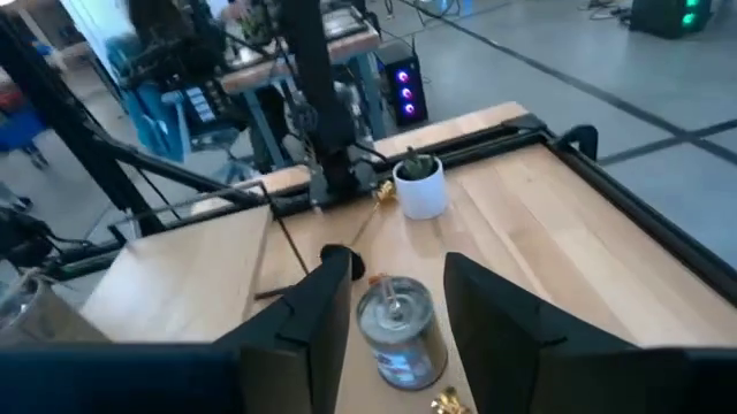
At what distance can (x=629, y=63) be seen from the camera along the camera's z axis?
2664 millimetres

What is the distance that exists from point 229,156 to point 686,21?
3358 millimetres

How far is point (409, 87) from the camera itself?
104.18 inches

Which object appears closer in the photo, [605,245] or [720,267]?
[720,267]

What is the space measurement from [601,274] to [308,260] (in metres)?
0.391

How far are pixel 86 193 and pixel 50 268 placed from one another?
125.06 inches

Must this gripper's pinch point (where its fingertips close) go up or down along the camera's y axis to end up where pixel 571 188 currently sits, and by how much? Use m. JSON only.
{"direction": "up", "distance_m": 0.043}

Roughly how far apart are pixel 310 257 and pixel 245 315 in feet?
0.864

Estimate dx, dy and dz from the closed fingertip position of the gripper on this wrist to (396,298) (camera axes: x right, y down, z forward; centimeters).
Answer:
(1.9, 7.4, 25.7)

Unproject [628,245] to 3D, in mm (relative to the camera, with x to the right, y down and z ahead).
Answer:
(313, 50, 444)

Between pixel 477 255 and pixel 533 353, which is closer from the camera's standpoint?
pixel 533 353

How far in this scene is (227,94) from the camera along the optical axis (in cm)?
190.5

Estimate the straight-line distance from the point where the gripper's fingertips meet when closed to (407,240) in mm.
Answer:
451

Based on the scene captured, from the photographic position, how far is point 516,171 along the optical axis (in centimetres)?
61.8

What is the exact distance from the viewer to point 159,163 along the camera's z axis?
613 millimetres

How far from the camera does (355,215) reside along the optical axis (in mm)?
638

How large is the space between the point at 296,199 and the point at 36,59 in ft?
1.384

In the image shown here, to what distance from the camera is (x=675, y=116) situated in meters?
2.040

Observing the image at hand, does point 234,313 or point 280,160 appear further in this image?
point 280,160

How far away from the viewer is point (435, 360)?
0.367 m

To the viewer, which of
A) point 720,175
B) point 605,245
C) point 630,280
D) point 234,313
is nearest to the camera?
point 234,313

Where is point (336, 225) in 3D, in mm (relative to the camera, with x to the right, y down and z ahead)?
(-51, 36, 628)

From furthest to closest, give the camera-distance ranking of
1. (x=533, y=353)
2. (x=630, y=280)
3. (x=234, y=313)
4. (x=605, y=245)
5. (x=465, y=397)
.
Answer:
1. (x=605, y=245)
2. (x=630, y=280)
3. (x=465, y=397)
4. (x=234, y=313)
5. (x=533, y=353)

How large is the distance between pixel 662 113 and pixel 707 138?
0.324 metres

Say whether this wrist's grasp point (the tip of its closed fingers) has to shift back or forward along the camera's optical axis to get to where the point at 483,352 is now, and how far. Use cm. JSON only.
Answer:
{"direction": "back", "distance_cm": 2.9}

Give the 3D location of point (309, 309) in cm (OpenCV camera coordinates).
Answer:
(-1.1, 2.0, 7.0)

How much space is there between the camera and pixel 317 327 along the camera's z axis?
2.50 inches
